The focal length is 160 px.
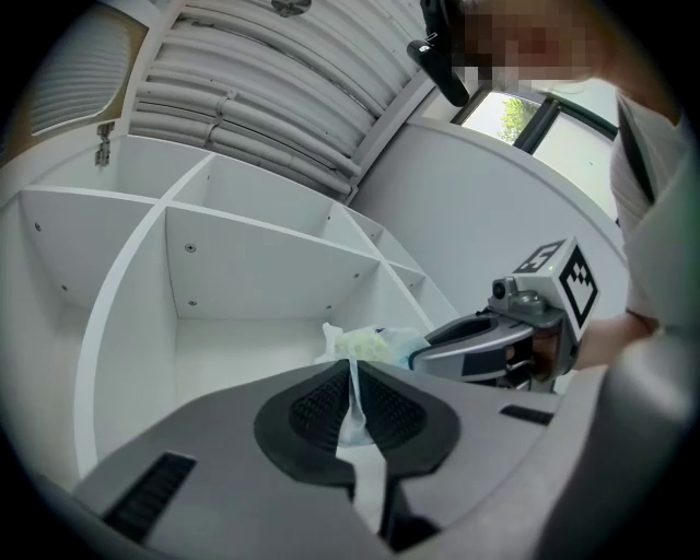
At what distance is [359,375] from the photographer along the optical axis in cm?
10.4

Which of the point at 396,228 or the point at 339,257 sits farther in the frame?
the point at 396,228

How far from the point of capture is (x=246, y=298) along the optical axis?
0.29m

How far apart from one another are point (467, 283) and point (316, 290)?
0.77 m

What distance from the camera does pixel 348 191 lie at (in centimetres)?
121.3

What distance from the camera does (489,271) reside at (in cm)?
66.4

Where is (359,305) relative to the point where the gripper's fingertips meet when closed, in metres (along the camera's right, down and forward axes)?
(0.016, 0.014, 0.309)

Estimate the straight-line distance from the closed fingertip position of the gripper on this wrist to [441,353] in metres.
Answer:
0.06

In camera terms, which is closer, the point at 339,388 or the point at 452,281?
the point at 339,388

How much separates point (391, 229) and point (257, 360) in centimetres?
108.9

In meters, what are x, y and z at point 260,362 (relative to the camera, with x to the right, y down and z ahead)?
(-0.186, 0.174, 0.299)

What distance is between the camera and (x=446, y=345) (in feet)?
0.40

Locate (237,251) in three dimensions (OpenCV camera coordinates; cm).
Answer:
(-16.2, -4.1, 21.0)

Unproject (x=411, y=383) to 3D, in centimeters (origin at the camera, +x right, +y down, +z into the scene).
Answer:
(3.0, 5.0, 6.9)

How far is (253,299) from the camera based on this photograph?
11.80 inches

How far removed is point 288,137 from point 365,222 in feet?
2.45

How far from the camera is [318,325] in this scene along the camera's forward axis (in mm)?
458

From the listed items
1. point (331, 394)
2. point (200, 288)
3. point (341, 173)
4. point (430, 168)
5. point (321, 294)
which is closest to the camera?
point (331, 394)

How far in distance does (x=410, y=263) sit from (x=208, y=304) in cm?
65.8

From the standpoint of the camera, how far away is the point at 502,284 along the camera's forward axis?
13.6 cm

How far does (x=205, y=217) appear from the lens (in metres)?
0.15

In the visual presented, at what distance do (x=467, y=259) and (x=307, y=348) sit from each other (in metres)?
0.84

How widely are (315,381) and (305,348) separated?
33.9 cm

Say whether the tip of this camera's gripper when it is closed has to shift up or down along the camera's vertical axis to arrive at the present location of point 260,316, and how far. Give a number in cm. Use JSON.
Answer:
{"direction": "down", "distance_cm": 3.4}

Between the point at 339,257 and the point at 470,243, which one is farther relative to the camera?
the point at 470,243

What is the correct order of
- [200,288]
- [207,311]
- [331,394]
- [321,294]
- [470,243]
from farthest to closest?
[470,243], [321,294], [207,311], [200,288], [331,394]

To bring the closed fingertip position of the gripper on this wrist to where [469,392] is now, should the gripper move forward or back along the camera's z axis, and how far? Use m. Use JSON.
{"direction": "back", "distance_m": 0.058}
